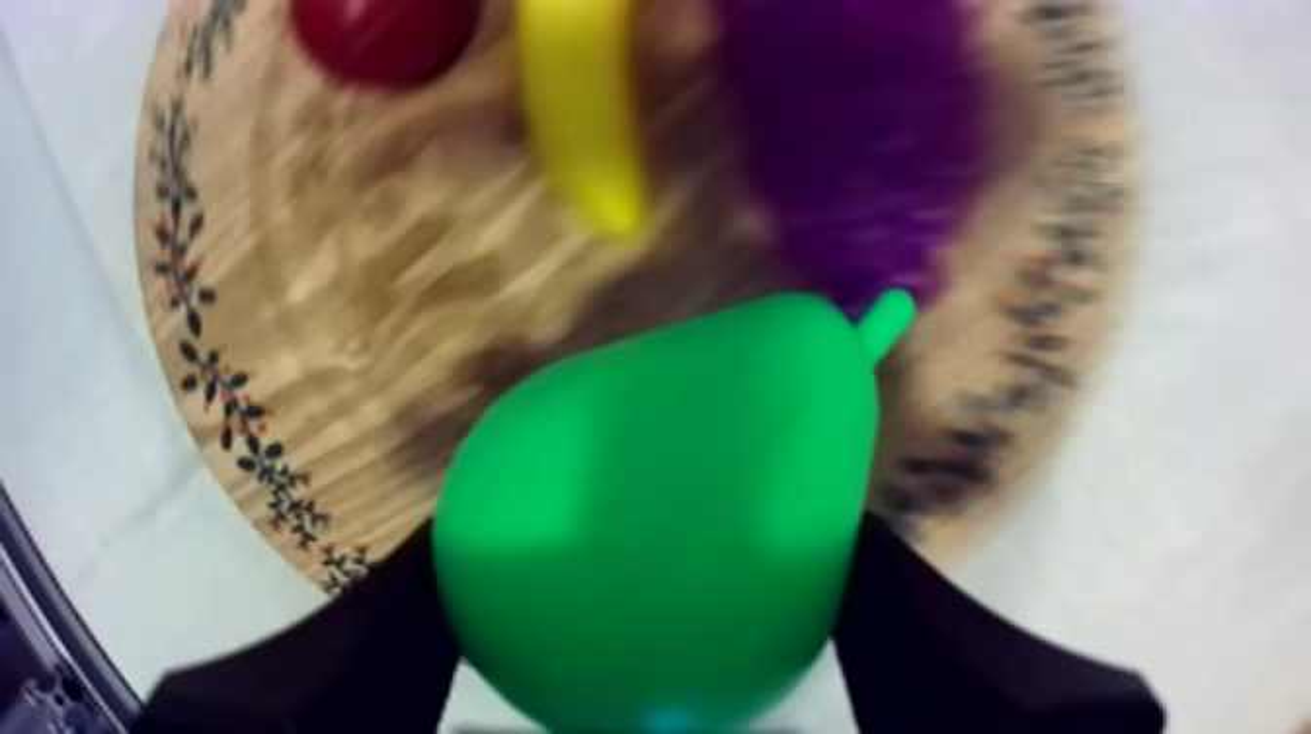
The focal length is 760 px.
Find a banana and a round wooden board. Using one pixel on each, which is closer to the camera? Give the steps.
Banana: at (576, 47), depth ≈ 16.2 cm
Round wooden board: at (375, 272), depth ≈ 20.3 cm
Comparison: 16.2 < 20.3
Closer: banana
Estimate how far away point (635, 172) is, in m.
0.177
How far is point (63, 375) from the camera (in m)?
0.216
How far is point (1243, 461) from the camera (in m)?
0.202
